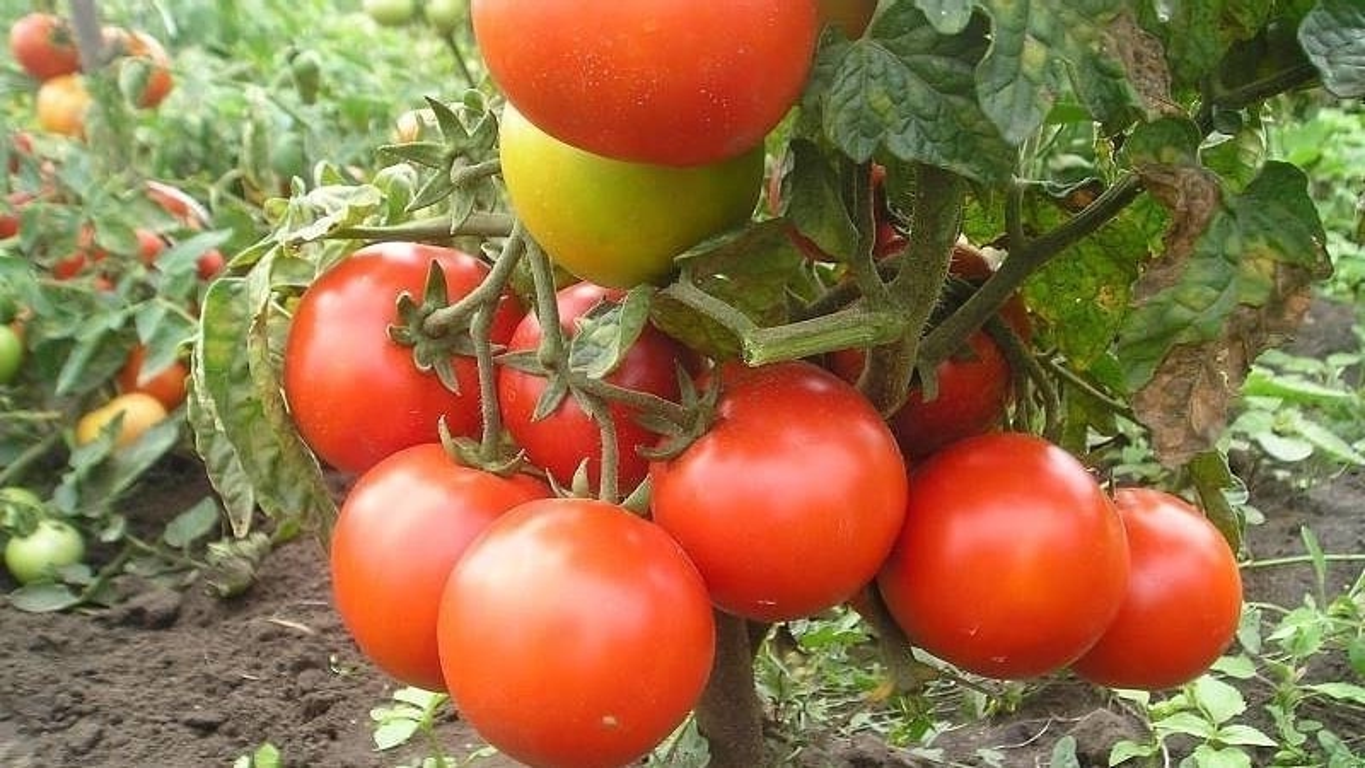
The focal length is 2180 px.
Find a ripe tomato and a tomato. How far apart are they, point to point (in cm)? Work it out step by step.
Ripe tomato: pixel (784, 492), depth ~ 60.4 cm
Tomato: pixel (618, 205), depth ~ 59.5 cm
Offset across the image ~ 9.1 cm
Depth offset = 60.4 - 59.5 = 0.9 cm
Distance = sqrt(offset across the image**2 + depth offset**2) = sqrt(9.1**2 + 0.9**2) = 9.1 cm
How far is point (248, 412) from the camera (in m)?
0.699
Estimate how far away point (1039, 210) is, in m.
0.697
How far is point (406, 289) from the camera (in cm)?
68.8
